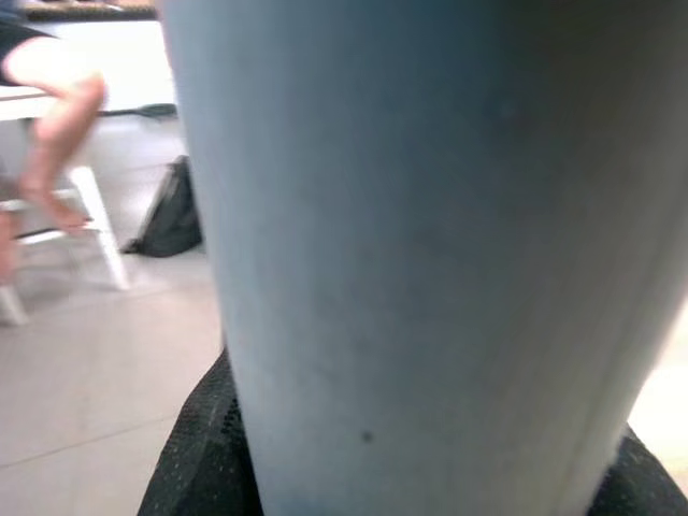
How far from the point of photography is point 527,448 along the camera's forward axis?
61 mm

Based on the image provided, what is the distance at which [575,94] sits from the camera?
0.042 meters

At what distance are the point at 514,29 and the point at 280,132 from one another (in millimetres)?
25

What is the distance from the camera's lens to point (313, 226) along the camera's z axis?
0.050 meters

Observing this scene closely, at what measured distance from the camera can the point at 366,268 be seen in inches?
1.97

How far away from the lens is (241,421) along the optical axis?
64 millimetres

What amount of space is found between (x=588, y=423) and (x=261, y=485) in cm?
4.8

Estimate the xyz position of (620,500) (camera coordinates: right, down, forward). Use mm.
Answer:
(41, 36, 63)

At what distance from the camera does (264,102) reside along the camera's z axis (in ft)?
0.150

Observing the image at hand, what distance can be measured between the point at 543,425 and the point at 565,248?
2.7cm

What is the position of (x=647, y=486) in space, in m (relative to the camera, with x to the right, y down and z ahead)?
(0.045, 0.034, 0.063)

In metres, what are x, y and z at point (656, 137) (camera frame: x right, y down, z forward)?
(0.032, -0.012, 0.044)

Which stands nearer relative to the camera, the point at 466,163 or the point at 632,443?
the point at 466,163

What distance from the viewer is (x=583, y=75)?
41 mm

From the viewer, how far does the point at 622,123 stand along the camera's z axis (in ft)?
0.142

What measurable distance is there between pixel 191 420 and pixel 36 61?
3.497ft

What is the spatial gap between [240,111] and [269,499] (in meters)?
0.055

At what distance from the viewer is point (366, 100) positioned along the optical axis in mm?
43

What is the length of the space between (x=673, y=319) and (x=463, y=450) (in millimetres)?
35

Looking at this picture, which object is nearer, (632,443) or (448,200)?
(448,200)
